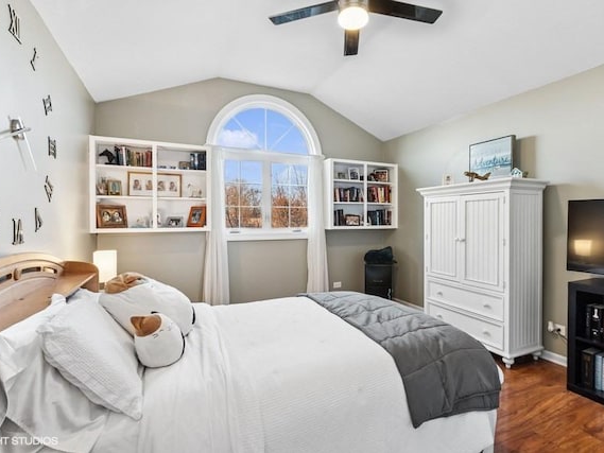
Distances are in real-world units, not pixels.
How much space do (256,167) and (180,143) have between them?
0.89 m

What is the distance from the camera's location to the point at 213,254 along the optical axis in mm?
3622

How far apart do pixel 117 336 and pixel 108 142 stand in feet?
7.97

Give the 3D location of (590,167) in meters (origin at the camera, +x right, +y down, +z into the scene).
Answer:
(2.33, -0.48, 2.61)

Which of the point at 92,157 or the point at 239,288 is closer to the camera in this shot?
the point at 92,157

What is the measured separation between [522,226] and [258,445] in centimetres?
275

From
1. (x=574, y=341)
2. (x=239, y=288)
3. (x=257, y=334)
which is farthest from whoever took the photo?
(x=239, y=288)

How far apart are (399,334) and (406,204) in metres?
3.04

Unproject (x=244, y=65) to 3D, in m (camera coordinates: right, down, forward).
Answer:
(-0.60, -1.70, 3.47)

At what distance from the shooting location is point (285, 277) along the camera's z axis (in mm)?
4131

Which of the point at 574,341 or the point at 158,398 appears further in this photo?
the point at 574,341

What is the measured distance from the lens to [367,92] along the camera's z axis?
383cm

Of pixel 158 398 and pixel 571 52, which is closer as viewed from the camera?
pixel 158 398

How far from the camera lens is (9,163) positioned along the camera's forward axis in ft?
5.24

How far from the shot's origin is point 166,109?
360 cm

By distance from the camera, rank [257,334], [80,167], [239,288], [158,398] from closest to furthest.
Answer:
1. [158,398]
2. [257,334]
3. [80,167]
4. [239,288]

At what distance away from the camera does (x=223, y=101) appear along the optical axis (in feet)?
12.6

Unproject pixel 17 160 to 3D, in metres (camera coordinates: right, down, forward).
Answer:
(-1.44, -0.33, 1.68)

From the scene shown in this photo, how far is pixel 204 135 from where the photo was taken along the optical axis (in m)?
3.77

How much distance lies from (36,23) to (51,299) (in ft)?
5.28

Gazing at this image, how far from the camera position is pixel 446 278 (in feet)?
11.0

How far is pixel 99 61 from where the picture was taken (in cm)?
260

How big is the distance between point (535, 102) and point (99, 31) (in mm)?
3600
